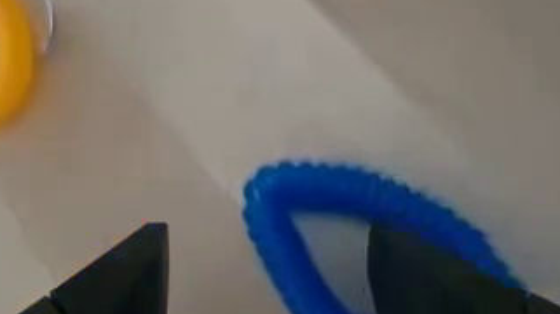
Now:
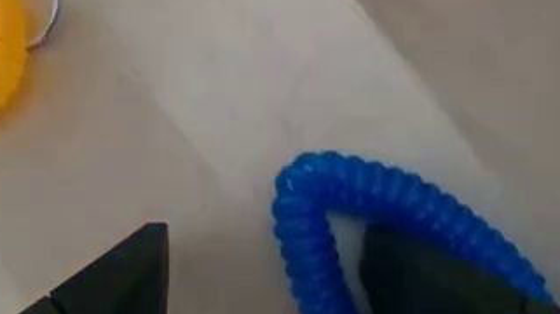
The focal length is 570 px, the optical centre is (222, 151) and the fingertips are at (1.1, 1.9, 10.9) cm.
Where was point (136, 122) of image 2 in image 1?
[131, 118]
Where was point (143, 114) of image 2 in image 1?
[136, 110]
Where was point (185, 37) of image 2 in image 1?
[166, 44]
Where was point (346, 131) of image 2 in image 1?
[317, 127]
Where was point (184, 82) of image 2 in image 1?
[169, 84]
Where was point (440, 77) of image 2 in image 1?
[396, 66]
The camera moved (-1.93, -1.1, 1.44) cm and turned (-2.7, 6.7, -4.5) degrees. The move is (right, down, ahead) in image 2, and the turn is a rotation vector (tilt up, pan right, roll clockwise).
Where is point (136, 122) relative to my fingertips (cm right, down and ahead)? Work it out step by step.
Same point in image 1: (131, 118)
Lens distortion: small
With the camera's turn undone = (131, 118) rotated by (2.7, -6.7, 4.5) degrees = (65, 80)
Shift in x = 65 - 136 = -71 px
Pixels from centre = 65 - 222 = -157 px
Depth = (focal length * move right - pixels from centre * move ahead) / shift = (570 * (-1.93) - (-157) * 1.44) / (-71) = (-1100.1 - (-226.08)) / (-71) = -874.02 / (-71) = 12.3 cm
Right of the camera = (x - centre x) * depth / focal length = (136 - 222) * 12.3 / 570 = -1.9 cm
Down from the camera = (y - centre y) * depth / focal length = (122 - 151) * 12.3 / 570 = -0.6 cm
Offset = (right, down, depth) - fingertips = (-1.9, -0.6, 12.3) - (1.1, 1.9, 10.9) = (-3.0, -2.5, 1.4) cm
Between the fingers? no
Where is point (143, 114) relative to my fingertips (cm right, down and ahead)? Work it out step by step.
Same point in image 1: (136, 110)
Lens distortion: small
With the camera's turn undone = (136, 110) rotated by (2.7, -6.7, 4.5) degrees = (70, 72)
Shift in x = 70 - 143 = -73 px
Pixels from centre = 70 - 222 = -152 px
Depth = (focal length * move right - pixels from centre * move ahead) / shift = (570 * (-1.93) - (-152) * 1.44) / (-73) = (-1100.1 - (-218.88)) / (-73) = -881.22 / (-73) = 12.1 cm
Right of the camera = (x - centre x) * depth / focal length = (143 - 222) * 12.1 / 570 = -1.7 cm
Down from the camera = (y - centre y) * depth / focal length = (114 - 151) * 12.1 / 570 = -0.8 cm
Offset = (right, down, depth) - fingertips = (-1.7, -0.8, 12.1) - (1.1, 1.9, 10.9) = (-2.8, -2.7, 1.2) cm
Between the fingers? no
